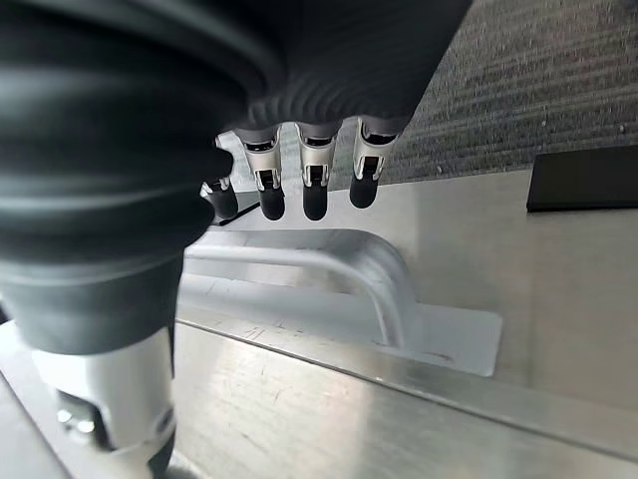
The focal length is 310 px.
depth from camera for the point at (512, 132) 48.4 centimeters
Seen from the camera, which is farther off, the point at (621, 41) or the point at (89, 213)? the point at (621, 41)
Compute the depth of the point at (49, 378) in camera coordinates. 6.4 centimeters
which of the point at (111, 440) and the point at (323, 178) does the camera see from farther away the point at (323, 178)
